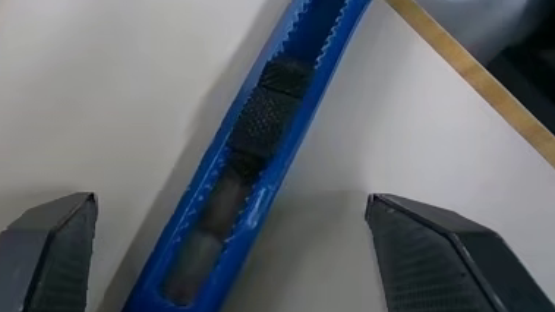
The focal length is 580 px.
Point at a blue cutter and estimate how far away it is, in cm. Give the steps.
Position in the image: (183, 287)
Edge pixels: (186, 190), (259, 228)
Size in the image = √((259 − 186)² + (228 − 190)²) = 82 px
Real size ≈ 1.4 cm
Distance from the camera = focal length × real size / size in the image = 580 × 1.4 / 82 = 9.9 cm
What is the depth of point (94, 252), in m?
0.102
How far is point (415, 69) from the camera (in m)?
0.118
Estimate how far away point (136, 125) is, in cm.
11.3
